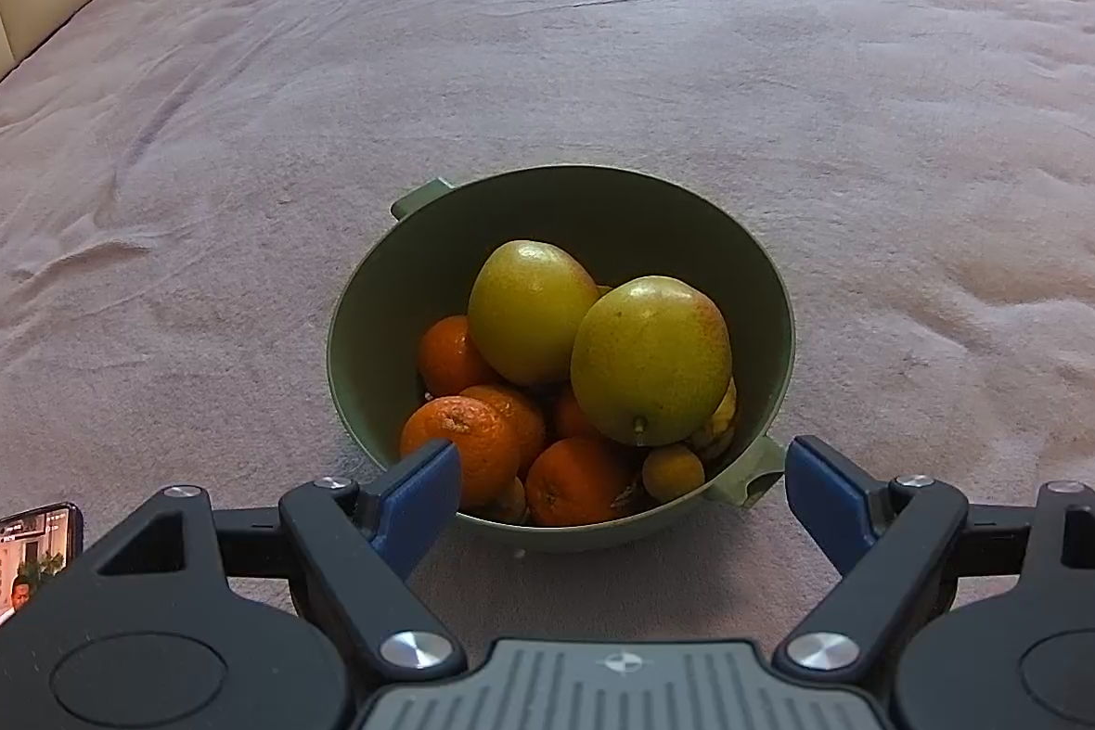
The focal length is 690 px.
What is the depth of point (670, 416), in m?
0.252
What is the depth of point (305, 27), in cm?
68.3
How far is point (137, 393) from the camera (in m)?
0.334
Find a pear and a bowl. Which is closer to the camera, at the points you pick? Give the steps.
Pear: pixel (651, 353), depth: about 25.2 cm
Bowl: pixel (630, 224), depth: about 35.2 cm
Depths: 25.2 < 35.2
Closer: pear
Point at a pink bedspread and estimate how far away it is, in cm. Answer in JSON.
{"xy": [1048, 228], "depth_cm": 42.3}
